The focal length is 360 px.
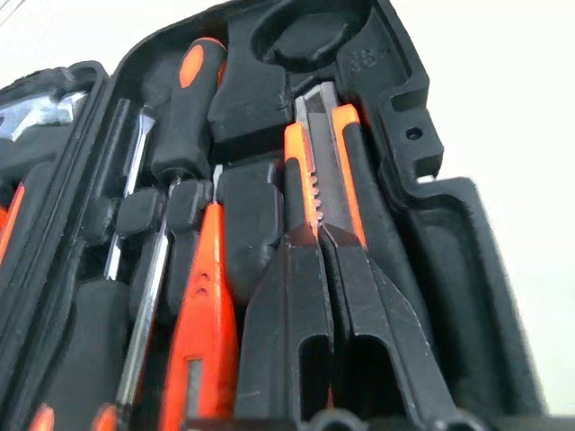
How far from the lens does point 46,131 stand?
0.176 metres

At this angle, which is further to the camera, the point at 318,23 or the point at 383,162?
the point at 318,23

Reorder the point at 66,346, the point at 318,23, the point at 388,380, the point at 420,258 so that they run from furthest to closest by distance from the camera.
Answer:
the point at 318,23 > the point at 66,346 > the point at 420,258 > the point at 388,380

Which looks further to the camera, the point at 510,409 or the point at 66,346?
the point at 66,346

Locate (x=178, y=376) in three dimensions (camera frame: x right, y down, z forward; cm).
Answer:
(-2.5, 3.7, 8.2)

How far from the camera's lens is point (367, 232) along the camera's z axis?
0.089m

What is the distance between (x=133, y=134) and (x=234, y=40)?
0.063m

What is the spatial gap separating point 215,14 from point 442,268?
164mm

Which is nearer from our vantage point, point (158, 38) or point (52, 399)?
point (52, 399)

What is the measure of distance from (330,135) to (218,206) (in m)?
0.044

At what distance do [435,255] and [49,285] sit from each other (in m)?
0.124

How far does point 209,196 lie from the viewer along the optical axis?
11.9 centimetres

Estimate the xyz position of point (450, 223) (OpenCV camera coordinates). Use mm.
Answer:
(43, 2, 93)

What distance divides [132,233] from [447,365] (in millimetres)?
99

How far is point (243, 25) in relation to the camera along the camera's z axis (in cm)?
17.1

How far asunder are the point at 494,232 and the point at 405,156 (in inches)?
1.20

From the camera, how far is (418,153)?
0.324 feet

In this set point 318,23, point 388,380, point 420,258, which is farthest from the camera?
point 318,23

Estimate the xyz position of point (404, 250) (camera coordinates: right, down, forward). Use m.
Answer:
(0.028, 0.008, 0.084)

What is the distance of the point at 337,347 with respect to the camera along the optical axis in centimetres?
6.2

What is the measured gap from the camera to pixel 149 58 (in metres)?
0.182

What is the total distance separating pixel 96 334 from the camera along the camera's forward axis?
9.6cm

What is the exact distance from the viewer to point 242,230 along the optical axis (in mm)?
105
